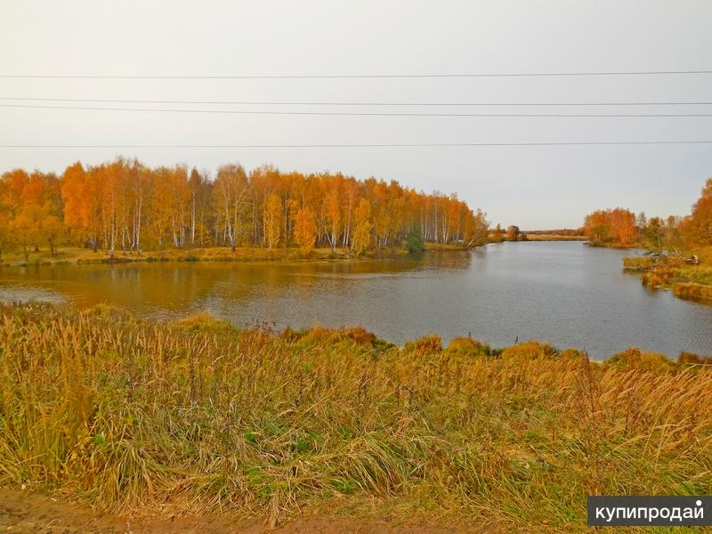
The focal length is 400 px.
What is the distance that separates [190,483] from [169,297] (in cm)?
2505

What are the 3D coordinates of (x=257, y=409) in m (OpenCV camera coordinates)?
(-1.01, 1.47, 4.11)

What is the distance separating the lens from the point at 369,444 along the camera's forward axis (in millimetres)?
3555

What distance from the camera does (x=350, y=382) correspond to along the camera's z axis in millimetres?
5066

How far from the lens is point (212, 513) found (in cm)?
304

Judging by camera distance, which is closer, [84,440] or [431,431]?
[84,440]

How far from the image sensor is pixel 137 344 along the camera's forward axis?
566 centimetres

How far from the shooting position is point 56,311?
11.5 metres

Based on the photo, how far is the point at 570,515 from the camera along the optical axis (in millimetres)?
2875

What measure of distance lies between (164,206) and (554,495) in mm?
60138

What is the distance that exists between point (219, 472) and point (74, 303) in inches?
969

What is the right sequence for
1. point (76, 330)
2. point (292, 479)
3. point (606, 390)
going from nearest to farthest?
point (292, 479), point (606, 390), point (76, 330)

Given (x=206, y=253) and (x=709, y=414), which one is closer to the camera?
(x=709, y=414)

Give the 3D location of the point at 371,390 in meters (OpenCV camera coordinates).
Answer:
(0.18, 1.46, 4.72)

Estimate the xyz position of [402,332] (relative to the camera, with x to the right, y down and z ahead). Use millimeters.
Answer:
(2162, 3026, 18500)

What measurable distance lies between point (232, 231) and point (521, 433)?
6084 cm

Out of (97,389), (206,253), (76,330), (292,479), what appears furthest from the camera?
(206,253)

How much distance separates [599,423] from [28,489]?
202 inches

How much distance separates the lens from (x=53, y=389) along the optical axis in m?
4.00

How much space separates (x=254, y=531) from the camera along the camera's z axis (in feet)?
9.34

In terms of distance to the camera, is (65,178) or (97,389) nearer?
(97,389)

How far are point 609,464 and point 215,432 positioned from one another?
3.41 meters

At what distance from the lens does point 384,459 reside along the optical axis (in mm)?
3453
